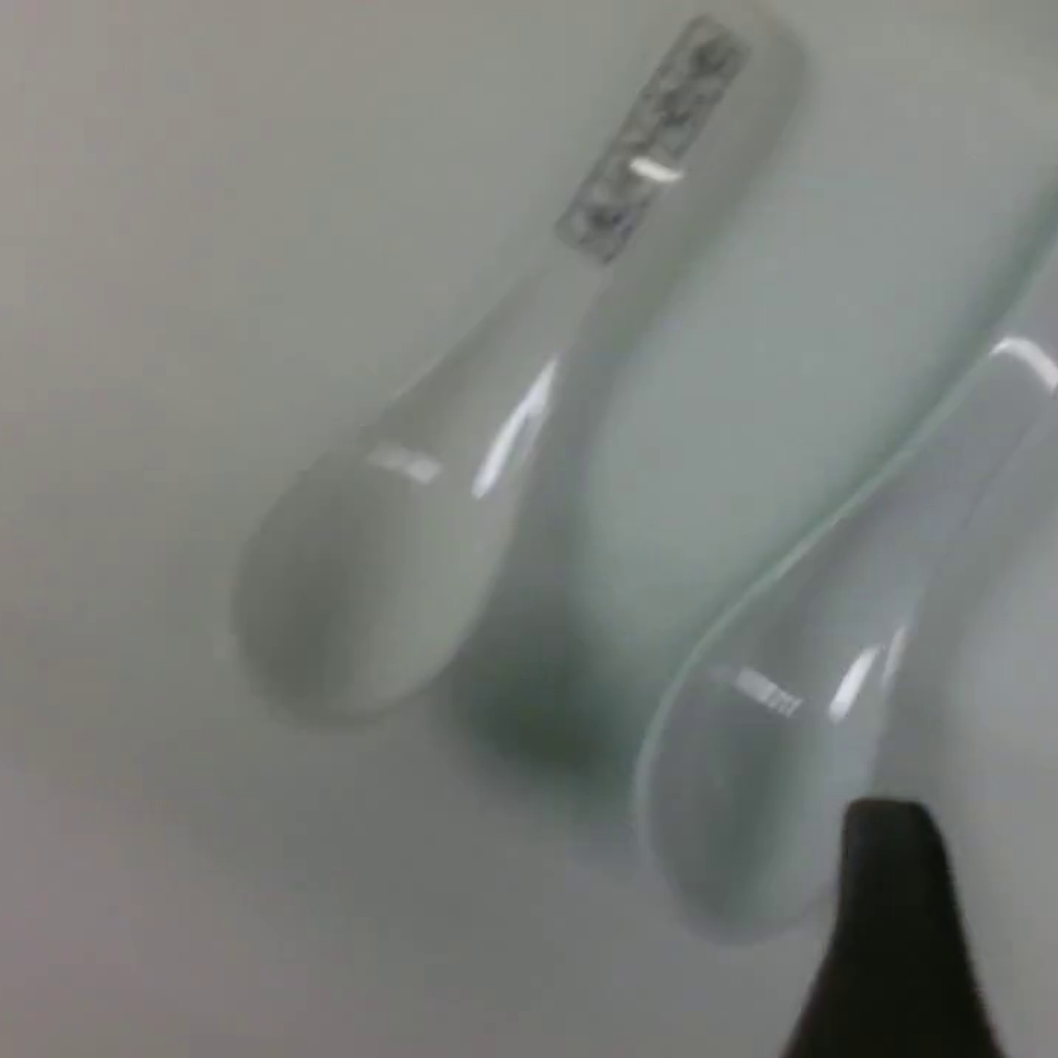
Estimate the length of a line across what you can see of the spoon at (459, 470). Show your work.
Actual span: about 14.0 cm
Endpoints: (265, 697), (784, 93)
Span in pixels = sqrt((784 - 265)^2 + (697 - 93)^2) = 796 px
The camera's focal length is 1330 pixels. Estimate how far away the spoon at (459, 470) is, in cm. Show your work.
Depth = focal length * actual span / span in pixels = 1330 * 14.0 / 796 = 23.4 cm
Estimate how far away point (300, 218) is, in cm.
23.0
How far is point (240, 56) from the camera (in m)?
0.228
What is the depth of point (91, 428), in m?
0.226
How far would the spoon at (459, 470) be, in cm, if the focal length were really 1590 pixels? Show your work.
Depth = focal length * actual span / span in pixels = 1590 * 14.0 / 796 = 28.0 cm
